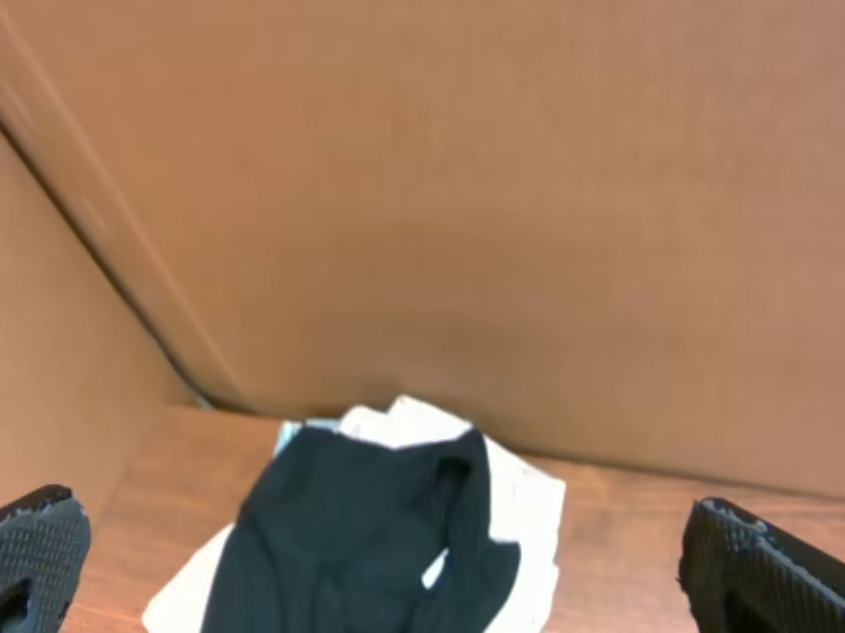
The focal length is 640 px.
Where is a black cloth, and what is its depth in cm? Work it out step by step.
Location: (354, 512)
Opposite edges: (229, 537), (488, 537)
Apparent size = 488 - 229 = 259 px
Real size ≈ 21.1 cm
Distance from the camera = focal length * real size / apparent size = 640 * 21.1 / 259 = 52.1 cm
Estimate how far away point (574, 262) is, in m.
0.420
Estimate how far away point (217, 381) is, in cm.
71.6
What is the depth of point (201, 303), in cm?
58.8
